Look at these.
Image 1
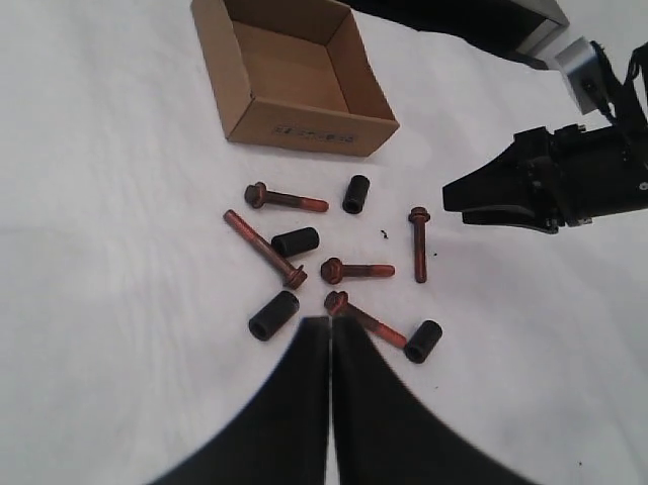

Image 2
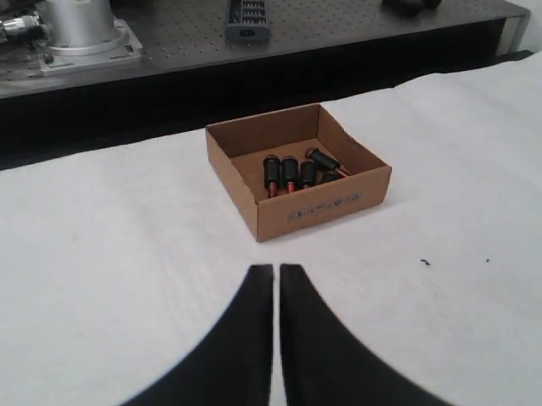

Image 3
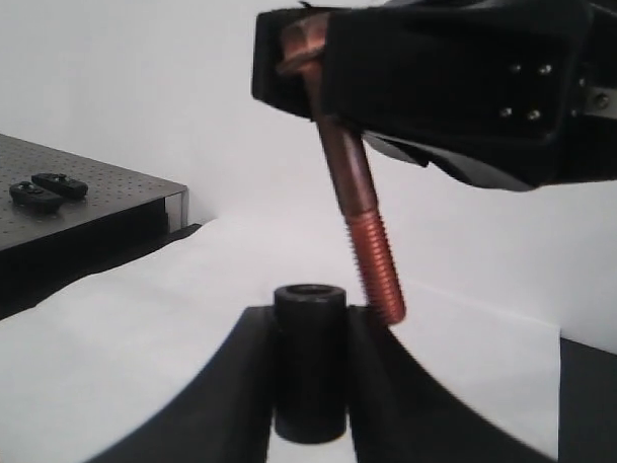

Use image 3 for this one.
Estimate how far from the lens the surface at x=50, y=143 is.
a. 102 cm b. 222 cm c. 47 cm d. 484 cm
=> a
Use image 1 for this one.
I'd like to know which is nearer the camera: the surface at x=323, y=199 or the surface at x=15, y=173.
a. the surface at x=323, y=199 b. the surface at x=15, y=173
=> b
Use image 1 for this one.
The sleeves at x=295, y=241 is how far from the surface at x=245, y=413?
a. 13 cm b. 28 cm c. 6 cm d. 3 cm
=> b
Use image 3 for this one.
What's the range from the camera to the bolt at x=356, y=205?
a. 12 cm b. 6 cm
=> a
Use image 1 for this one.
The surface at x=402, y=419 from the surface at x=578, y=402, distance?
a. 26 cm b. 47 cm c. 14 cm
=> b
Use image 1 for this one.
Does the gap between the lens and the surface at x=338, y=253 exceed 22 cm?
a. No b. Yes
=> b
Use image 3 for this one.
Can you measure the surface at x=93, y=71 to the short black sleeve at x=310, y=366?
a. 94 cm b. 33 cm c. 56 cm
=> a
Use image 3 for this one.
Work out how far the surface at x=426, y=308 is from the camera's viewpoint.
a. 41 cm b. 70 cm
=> b
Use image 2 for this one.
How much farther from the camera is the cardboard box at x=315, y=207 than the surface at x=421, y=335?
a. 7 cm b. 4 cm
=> a
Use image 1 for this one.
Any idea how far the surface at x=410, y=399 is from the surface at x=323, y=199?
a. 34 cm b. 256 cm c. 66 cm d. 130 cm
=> a
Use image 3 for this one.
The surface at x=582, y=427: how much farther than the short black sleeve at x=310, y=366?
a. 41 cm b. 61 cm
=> a
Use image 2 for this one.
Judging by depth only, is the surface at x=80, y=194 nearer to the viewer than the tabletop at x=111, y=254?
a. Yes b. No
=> b
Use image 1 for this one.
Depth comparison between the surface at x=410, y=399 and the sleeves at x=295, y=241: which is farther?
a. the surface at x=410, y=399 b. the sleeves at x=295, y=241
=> b
